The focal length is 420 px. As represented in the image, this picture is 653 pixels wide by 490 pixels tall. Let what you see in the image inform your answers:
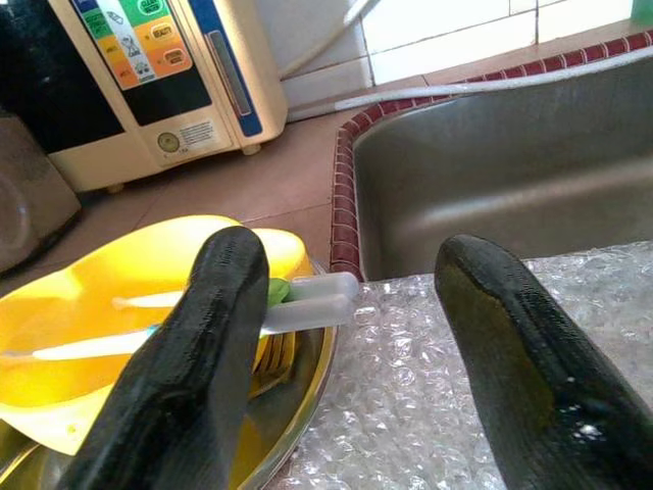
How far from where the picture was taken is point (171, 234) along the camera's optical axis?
20.2 cm

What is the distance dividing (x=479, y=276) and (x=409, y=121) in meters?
0.38

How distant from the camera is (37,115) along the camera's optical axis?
1.180 feet

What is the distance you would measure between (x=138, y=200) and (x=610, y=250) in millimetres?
384

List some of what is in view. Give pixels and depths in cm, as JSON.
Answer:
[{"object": "metal dish", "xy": [307, 388], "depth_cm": 13.7}]

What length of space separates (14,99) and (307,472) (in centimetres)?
40.2

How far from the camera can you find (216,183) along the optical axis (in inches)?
15.03

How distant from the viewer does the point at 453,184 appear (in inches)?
18.55

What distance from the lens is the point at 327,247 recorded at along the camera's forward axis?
256mm

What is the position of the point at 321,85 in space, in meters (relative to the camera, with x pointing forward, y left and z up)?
(0.506, 0.010, 0.197)

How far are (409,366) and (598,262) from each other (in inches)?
3.19

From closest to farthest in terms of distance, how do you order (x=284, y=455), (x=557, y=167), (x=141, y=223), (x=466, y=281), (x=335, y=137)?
(x=466, y=281) → (x=284, y=455) → (x=141, y=223) → (x=335, y=137) → (x=557, y=167)

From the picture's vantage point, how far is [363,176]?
39.8 centimetres

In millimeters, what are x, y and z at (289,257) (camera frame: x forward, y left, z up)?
(166, 16, -6)

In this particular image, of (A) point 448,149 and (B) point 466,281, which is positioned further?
(A) point 448,149

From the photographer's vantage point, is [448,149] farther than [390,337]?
Yes

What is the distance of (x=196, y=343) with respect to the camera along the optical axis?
0.209 feet

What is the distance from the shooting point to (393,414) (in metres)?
0.13
